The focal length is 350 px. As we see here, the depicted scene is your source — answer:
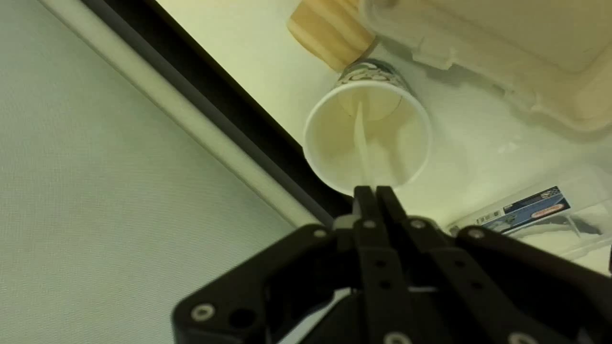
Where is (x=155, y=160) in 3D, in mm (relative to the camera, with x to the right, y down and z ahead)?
(-144, -12, 329)

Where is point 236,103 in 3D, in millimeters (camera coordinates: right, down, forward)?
(-144, -140, 698)

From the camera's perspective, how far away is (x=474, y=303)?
81mm

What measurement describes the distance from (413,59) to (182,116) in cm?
24.6

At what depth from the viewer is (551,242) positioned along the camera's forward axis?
0.378m

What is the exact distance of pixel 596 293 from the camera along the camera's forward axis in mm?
92

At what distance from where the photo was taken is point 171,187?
1.072 ft

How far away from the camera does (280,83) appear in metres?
0.344

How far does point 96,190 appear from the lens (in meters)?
0.278

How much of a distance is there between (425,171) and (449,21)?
0.149m

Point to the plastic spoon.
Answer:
(362, 138)

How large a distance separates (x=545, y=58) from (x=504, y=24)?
47 mm

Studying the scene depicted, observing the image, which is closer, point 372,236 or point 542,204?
point 372,236

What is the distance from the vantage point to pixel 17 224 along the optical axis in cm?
23.5

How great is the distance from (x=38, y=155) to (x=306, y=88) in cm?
22.5

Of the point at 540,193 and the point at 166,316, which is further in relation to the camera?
the point at 540,193

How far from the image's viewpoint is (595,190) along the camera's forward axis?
0.352m

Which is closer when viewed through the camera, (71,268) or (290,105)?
(71,268)
